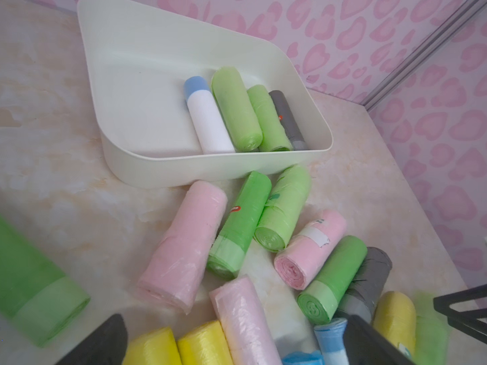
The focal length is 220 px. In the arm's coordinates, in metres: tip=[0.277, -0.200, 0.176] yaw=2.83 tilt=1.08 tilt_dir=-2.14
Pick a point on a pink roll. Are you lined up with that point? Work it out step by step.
Pink roll: pixel (300, 260)
Going straight down, the gripper lands at: (170, 337)
Error right in the image: about 0.149 m
Error up in the image: about 0.080 m
Image right, in the arm's axes = (cos(yaw), sin(yaw)) = (cos(2.83), sin(2.83)) = (-0.952, 0.307)
Image up, in the arm's axes = (-sin(yaw), cos(yaw)) = (-0.307, -0.952)
Move = error right * image right + error up * image up = 0.149 * (-0.952, 0.307) + 0.080 * (-0.307, -0.952) = (-0.166, -0.030) m
New position = tip + move = (0.277, -0.200) + (-0.166, -0.030) = (0.111, -0.230) m
Length of the move = sqrt((-0.166)^2 + (-0.030)^2) = 0.169 m
Lined up (within 0.02 m)? 0.169 >= 0.02, so no
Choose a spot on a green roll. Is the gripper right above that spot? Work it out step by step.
Green roll: pixel (38, 298)
Going straight down, the gripper lands at: (170, 337)
Error right in the image: about -0.102 m
Error up in the image: about 0.023 m
Image right, in the arm's axes = (cos(yaw), sin(yaw)) = (cos(2.83), sin(2.83)) = (-0.952, 0.307)
Image up, in the arm's axes = (-sin(yaw), cos(yaw)) = (-0.307, -0.952)
Move = error right * image right + error up * image up = -0.102 * (-0.952, 0.307) + 0.023 * (-0.307, -0.952) = (0.090, -0.053) m
New position = tip + move = (0.277, -0.200) + (0.090, -0.053) = (0.367, -0.253) m
Length of the move = sqrt(0.090^2 + (-0.053)^2) = 0.104 m
Lined up (within 0.02 m)? 0.104 >= 0.02, so no
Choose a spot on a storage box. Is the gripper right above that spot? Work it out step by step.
Storage box: pixel (147, 46)
Going straight down, the gripper lands at: (170, 337)
Error right in the image: about -0.093 m
Error up in the image: about 0.385 m
Image right, in the arm's axes = (cos(yaw), sin(yaw)) = (cos(2.83), sin(2.83)) = (-0.952, 0.307)
Image up, in the arm's axes = (-sin(yaw), cos(yaw)) = (-0.307, -0.952)
Move = error right * image right + error up * image up = -0.093 * (-0.952, 0.307) + 0.385 * (-0.307, -0.952) = (-0.030, -0.395) m
New position = tip + move = (0.277, -0.200) + (-0.030, -0.395) = (0.247, -0.595) m
Length of the move = sqrt((-0.030)^2 + (-0.395)^2) = 0.396 m
Lined up (within 0.02 m)? 0.396 >= 0.02, so no
